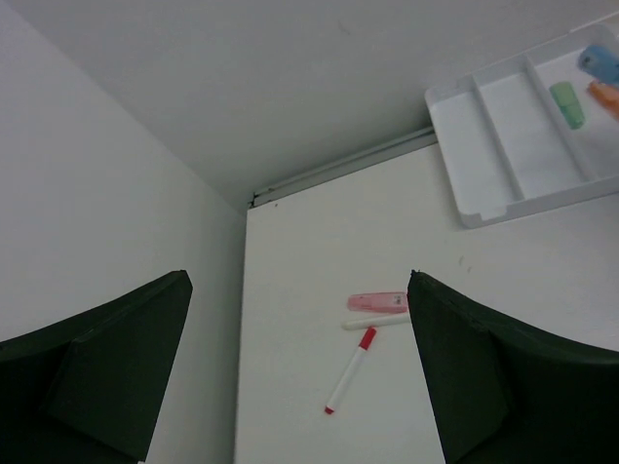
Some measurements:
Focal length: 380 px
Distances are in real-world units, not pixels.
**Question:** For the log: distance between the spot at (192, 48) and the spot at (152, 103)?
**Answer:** Looks like 5.1 in.

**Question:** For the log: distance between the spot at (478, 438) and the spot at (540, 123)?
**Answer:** Looks like 23.1 in.

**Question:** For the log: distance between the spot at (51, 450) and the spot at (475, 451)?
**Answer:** Looks like 3.6 in.

